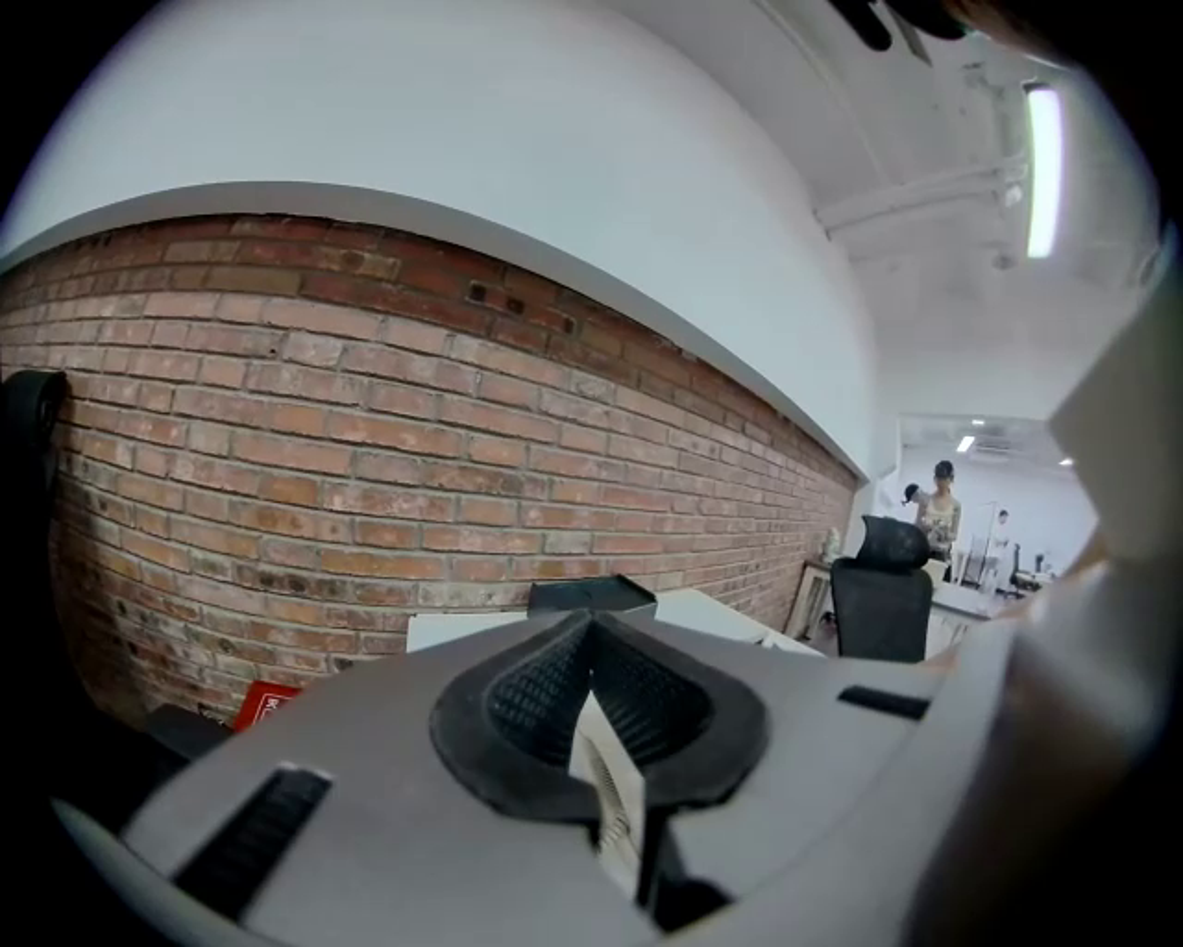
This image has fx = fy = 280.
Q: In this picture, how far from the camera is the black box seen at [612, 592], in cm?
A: 58.8 centimetres
